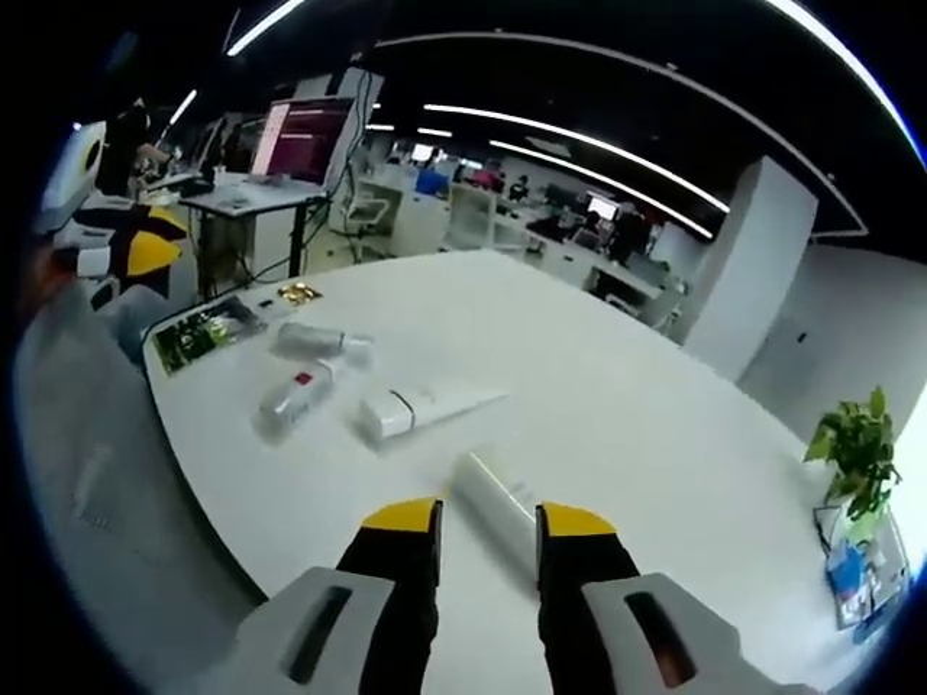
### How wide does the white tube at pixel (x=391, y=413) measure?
3.5 centimeters

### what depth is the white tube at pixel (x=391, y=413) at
25.9 centimeters

